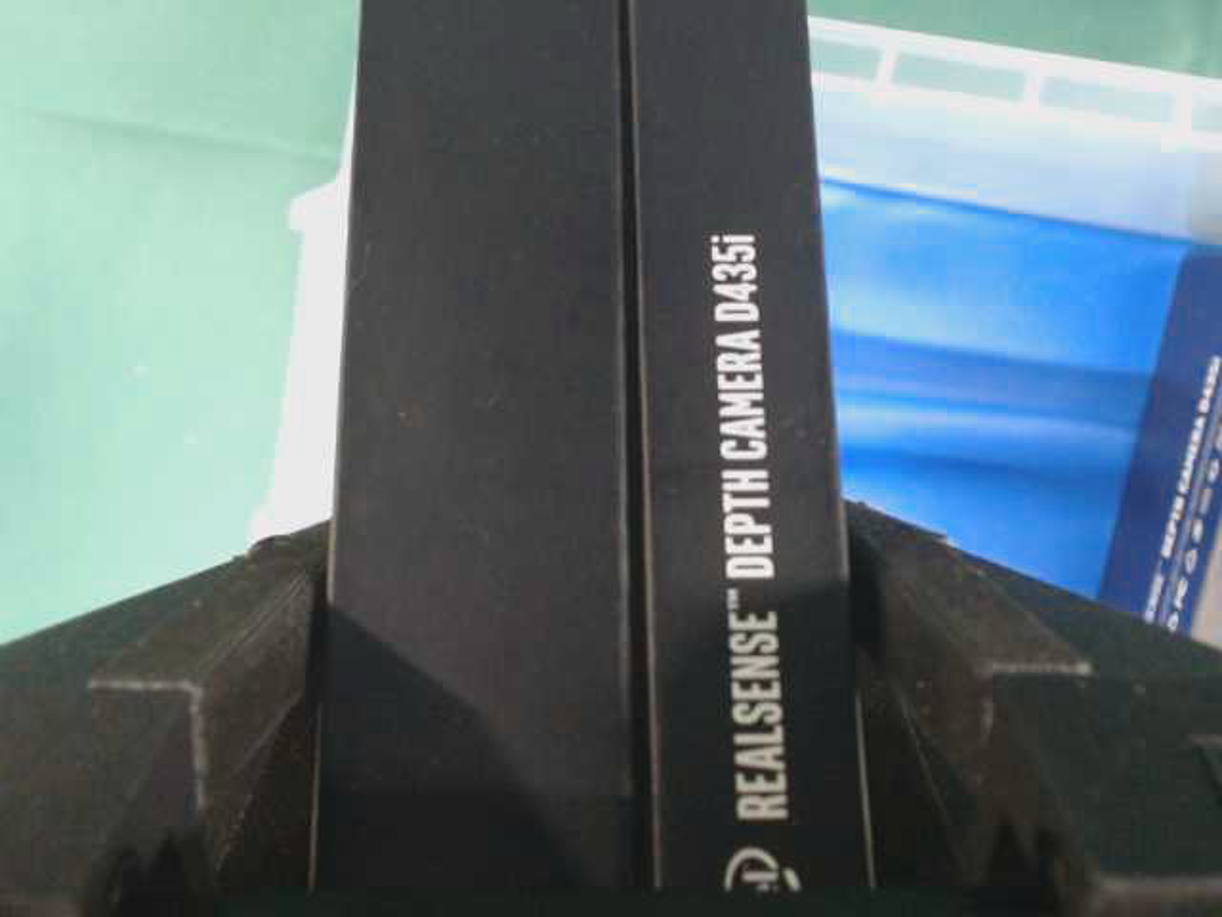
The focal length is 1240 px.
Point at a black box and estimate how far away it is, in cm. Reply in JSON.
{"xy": [757, 778], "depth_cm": 12.3}
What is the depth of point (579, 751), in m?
0.12
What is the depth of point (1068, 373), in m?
0.38
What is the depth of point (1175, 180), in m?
0.29
